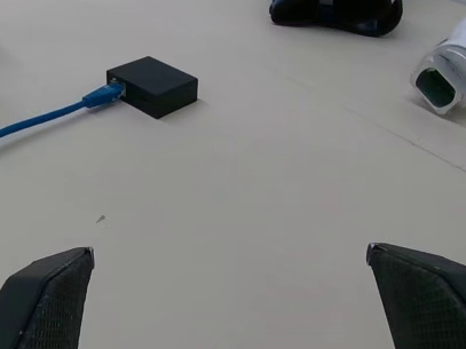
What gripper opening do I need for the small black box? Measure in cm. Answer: Best guess: 6.2 centimeters.
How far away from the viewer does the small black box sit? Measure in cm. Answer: Roughly 31.6 centimeters.
